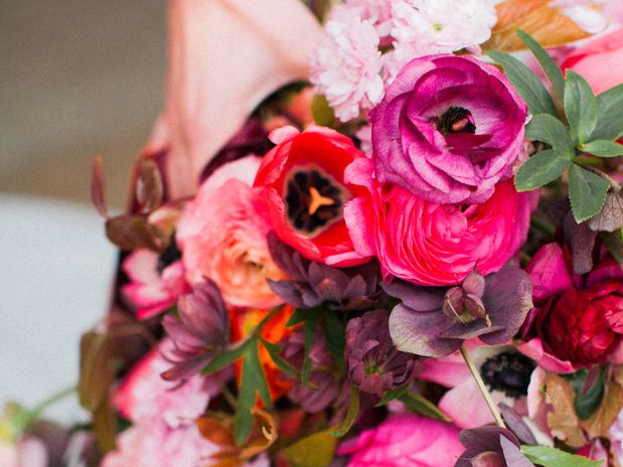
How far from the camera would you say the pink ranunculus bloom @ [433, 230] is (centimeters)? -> 45 cm
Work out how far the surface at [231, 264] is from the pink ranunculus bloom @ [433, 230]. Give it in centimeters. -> 11 cm
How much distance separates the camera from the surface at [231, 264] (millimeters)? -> 531 mm
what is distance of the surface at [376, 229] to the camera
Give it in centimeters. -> 46 cm
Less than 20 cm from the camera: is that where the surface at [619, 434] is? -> no
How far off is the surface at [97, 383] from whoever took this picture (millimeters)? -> 606 mm
